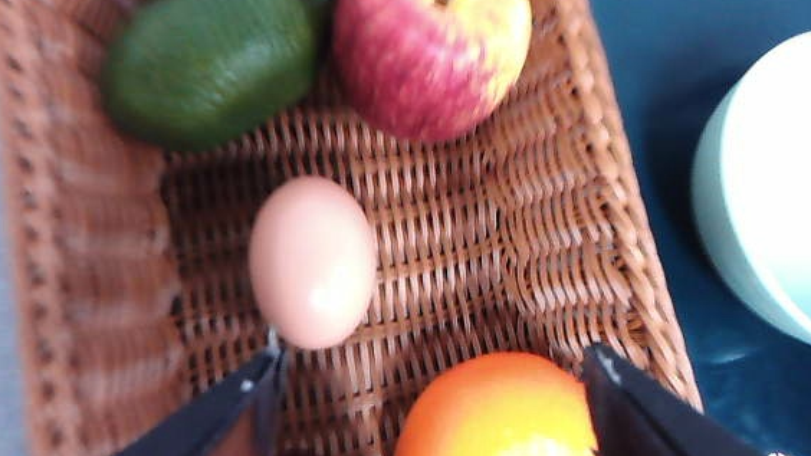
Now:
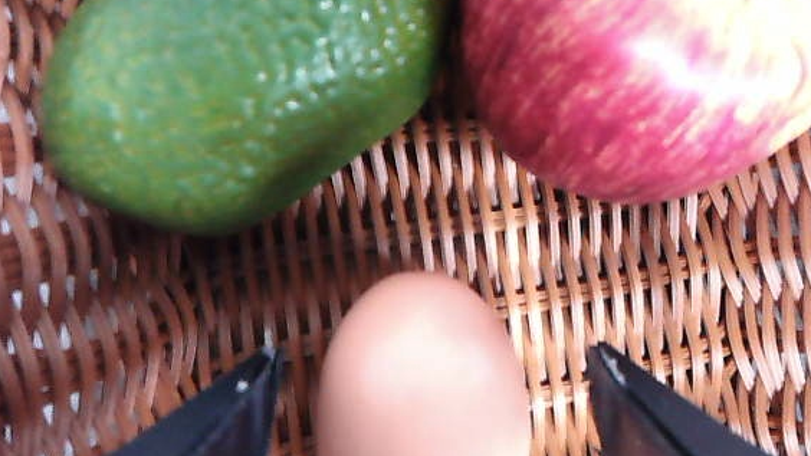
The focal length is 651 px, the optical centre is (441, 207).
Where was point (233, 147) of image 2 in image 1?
[210, 82]
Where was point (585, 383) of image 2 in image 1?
[417, 265]
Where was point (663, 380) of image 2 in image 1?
[463, 265]
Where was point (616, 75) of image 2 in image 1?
[399, 48]
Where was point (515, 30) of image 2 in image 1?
[354, 30]
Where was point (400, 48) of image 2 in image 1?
[299, 44]
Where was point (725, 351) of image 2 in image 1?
[500, 246]
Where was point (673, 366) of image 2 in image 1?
[470, 256]
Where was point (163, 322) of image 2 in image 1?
[151, 216]
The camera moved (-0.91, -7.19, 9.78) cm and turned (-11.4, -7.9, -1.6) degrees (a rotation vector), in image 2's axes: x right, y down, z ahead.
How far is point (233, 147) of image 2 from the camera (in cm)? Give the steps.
In image 1: (210, 82)
Lens distortion: small
Corrected for the turn = (210, 82) rotated by (11.4, 7.9, 1.6) degrees = (302, -57)
Shift in y = -57 - 147 = -204 px
Pixels from centre = -57 - 207 = -264 px
Depth = (focal length * move down - pixels from centre * move ahead) / shift = (651 * (-7.19) - (-264) * 9.78) / (-204) = (-4680.69 - (-2581.92)) / (-204) = -2098.77 / (-204) = 10.3 cm
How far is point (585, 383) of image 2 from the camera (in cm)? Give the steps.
In image 1: (417, 265)
Lens distortion: small
Corrected for the turn = (417, 265) rotated by (11.4, 7.9, 1.6) degrees = (508, 135)
Shift in y = 135 - 383 = -248 px
Pixels from centre = 135 - 207 = -72 px
Depth = (focal length * move down - pixels from centre * move ahead) / shift = (651 * (-7.19) - (-72) * 9.78) / (-248) = (-4680.69 - (-704.16)) / (-248) = -3976.53 / (-248) = 16.0 cm
